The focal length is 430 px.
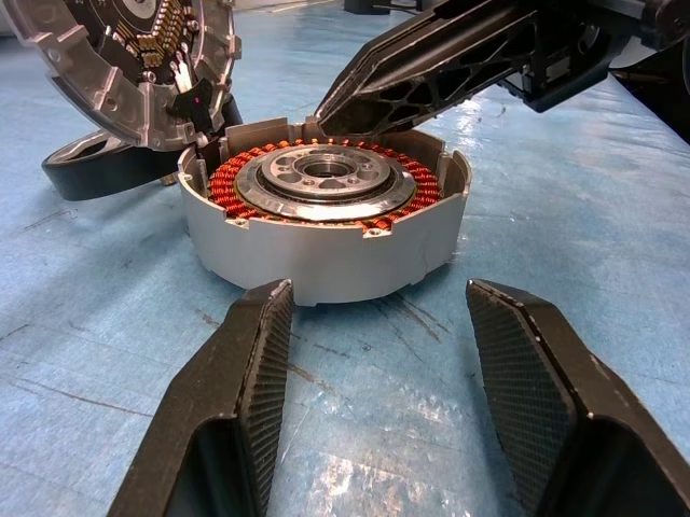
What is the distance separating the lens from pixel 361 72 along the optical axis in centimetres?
13.8

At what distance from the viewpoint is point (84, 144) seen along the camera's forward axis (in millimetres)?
176

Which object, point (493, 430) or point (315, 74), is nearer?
point (493, 430)

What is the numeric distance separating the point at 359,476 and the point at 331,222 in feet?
0.215

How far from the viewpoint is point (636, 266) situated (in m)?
0.155

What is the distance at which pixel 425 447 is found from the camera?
0.311 feet

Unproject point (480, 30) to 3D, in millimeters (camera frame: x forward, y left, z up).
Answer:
(127, -41, 71)

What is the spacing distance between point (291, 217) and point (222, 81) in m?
0.073

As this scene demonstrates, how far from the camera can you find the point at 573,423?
0.202 feet

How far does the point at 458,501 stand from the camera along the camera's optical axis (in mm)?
85

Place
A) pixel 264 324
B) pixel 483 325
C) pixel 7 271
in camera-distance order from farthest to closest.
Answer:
pixel 7 271
pixel 483 325
pixel 264 324

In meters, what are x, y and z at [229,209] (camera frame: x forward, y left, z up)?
(0.125, 0.034, 0.016)

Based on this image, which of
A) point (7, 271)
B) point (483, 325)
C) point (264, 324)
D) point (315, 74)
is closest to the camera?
point (264, 324)

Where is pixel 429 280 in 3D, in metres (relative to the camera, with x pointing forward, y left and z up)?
(0.145, -0.029, -0.006)

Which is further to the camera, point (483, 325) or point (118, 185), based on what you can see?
point (118, 185)

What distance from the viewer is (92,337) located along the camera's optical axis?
117mm

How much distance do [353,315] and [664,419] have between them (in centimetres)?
8.3

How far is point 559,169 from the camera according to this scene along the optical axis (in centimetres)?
22.8

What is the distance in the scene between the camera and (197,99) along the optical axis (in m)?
0.144

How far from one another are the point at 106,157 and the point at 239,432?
0.410ft

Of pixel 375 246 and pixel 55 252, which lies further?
pixel 55 252

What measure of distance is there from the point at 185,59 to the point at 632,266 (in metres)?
0.177

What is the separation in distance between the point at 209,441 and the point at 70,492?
1.84 inches
